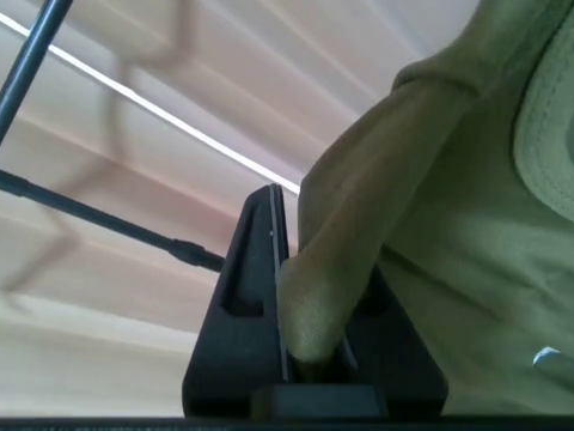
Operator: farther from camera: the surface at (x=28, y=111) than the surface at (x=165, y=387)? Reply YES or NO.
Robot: NO.
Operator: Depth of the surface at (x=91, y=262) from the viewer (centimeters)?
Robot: It's 71.3cm away.
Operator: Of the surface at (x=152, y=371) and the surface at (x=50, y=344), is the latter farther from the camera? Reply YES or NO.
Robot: NO.
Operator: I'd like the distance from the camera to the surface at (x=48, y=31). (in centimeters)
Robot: The camera is 38.8cm from the surface at (x=48, y=31).
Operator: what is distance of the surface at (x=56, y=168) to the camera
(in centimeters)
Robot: Close to 60.3cm.
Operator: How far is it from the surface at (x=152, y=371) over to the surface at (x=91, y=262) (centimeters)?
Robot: Looks like 33.3cm.
